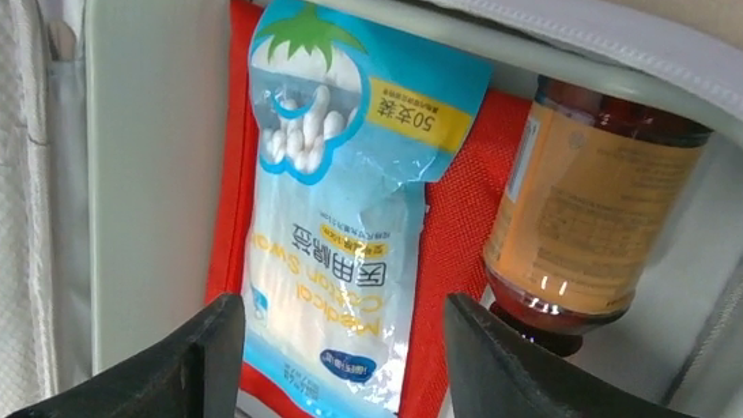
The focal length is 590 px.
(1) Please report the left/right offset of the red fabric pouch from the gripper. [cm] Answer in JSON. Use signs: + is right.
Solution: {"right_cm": 3.8}
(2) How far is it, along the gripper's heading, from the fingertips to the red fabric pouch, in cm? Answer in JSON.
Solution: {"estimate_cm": 4.8}
